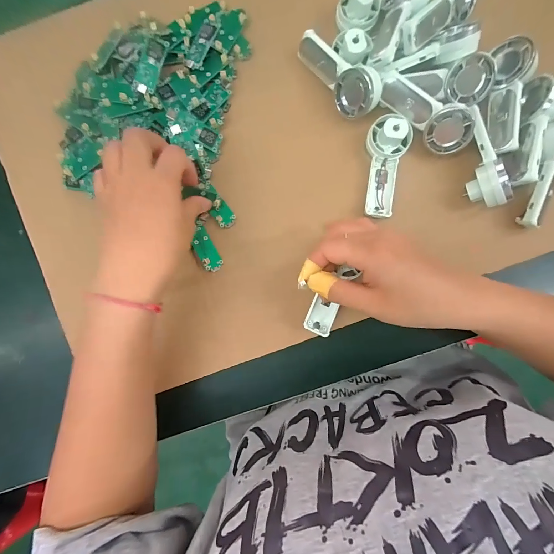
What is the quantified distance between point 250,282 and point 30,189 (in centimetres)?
24.8

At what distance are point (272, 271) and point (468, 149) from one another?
0.223 metres

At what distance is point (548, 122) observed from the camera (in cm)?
24.8

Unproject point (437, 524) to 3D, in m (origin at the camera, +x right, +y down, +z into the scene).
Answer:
(0.080, 0.123, 0.140)

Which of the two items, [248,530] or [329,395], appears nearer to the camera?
[248,530]

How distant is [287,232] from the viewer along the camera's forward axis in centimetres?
29.0

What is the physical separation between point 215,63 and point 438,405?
362 millimetres

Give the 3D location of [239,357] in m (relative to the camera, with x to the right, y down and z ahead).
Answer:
(-0.038, 0.083, 0.289)

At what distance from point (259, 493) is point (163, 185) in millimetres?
229

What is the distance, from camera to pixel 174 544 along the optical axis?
8.24 inches

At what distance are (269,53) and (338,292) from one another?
252 millimetres

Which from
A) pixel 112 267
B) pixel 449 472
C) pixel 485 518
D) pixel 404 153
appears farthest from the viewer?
pixel 404 153

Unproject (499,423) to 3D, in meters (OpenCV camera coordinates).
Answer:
(0.139, 0.091, 0.176)

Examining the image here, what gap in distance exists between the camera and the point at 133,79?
0.270 m

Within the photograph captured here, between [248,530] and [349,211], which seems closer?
[248,530]

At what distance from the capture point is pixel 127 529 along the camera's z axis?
19.9 centimetres

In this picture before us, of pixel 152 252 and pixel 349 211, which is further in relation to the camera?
pixel 349 211

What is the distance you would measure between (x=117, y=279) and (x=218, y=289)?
110mm

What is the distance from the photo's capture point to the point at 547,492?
0.462 feet

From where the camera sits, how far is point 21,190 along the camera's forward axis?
29.0 centimetres

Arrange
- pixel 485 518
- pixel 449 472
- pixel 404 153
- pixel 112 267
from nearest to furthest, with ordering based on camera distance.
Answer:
pixel 485 518 < pixel 449 472 < pixel 112 267 < pixel 404 153

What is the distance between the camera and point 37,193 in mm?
296

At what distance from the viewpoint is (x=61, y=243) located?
29.8cm
